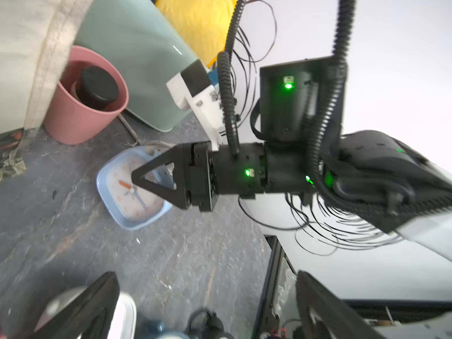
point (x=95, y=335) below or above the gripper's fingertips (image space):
Below.
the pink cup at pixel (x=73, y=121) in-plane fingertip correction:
0.15 m to the left, then 0.04 m up.
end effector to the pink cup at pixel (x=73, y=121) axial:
0.15 m.
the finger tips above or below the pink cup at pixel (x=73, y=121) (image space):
Below.
